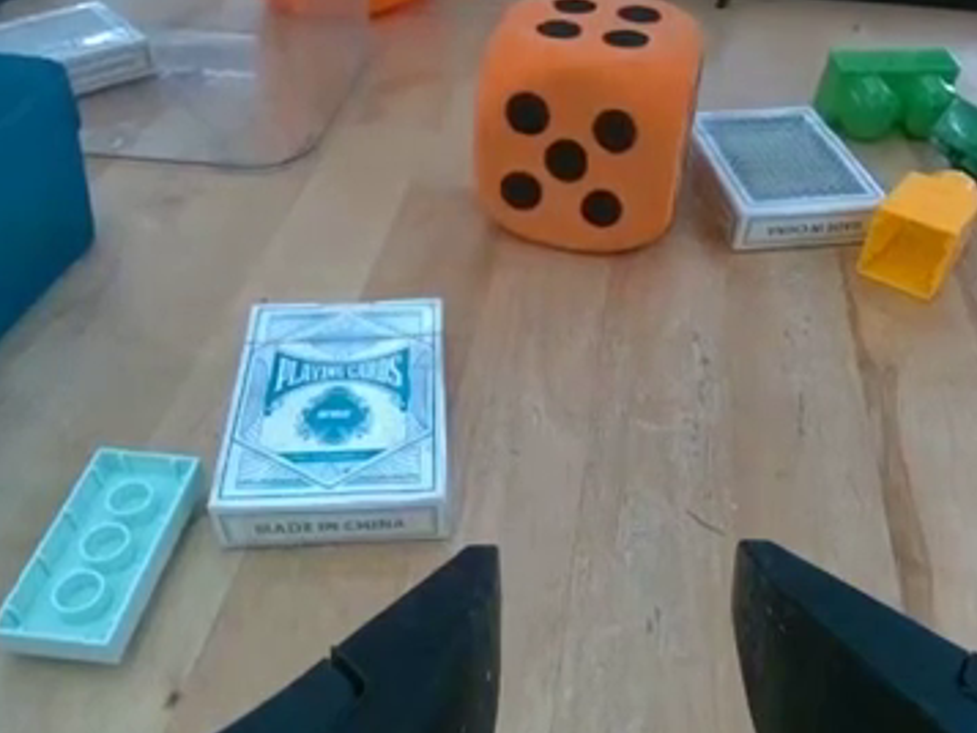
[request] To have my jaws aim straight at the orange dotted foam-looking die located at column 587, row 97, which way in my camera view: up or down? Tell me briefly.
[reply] Needs to go up.
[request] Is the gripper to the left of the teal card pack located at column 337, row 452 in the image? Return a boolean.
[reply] False
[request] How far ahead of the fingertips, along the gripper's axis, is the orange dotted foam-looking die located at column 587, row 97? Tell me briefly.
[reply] That'd be 24.8 centimetres.
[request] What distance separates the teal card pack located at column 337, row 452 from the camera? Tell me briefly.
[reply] That's 25.7 centimetres.
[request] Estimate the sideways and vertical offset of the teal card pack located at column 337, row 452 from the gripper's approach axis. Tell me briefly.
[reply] Go 6.6 centimetres left and 4.2 centimetres down.
